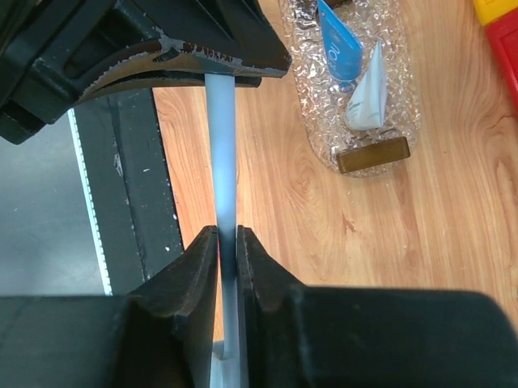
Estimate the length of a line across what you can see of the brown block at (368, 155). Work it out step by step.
Actual size: about 5.8 cm
Opposite edges: (338, 164), (407, 146)
Size in the image = sqrt((407 - 338)^2 + (164 - 146)^2) = 71 px
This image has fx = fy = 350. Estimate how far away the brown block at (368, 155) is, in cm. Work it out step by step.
Depth = focal length * actual size / size in the image = 350 * 5.8 / 71 = 28.6 cm
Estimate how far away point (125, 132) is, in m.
0.45
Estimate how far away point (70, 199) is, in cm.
48.7
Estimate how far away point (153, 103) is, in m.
0.45
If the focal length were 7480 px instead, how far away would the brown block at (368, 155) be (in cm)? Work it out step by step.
Depth = focal length * actual size / size in the image = 7480 * 5.8 / 71 = 611.0 cm
